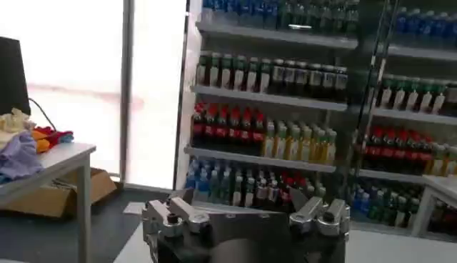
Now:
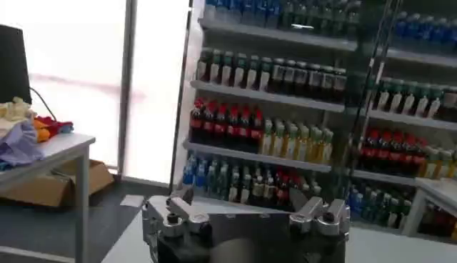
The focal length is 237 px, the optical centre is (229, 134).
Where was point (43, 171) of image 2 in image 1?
[44, 182]
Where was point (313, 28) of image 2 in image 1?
[311, 27]
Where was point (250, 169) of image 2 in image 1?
[253, 172]
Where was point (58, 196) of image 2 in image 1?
[60, 206]
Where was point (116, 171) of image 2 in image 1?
[119, 179]
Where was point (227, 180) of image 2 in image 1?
[230, 184]
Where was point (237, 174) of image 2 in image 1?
[240, 178]
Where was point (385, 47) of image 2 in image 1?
[386, 44]
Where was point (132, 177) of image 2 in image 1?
[135, 184]
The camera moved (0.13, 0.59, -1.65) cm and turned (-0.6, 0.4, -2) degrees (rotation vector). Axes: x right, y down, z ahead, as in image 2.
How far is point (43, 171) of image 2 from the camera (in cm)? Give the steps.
Match in image 1: (44, 182)
Lens distortion: small
With the camera's turn undone = (44, 182) rotated by (0.6, -0.4, 2) degrees = (40, 173)
Shift in x = 40 - 43 = -3 px, too small to triangulate
Depth ≈ 80.8 cm
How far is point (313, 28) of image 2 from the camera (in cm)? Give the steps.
Match in image 1: (311, 27)
Lens distortion: small
With the camera's turn undone = (311, 27) rotated by (0.6, -0.4, 2) degrees = (313, 27)
Shift in y = 27 - 28 = -1 px, too small to triangulate
Depth ≈ 132.1 cm
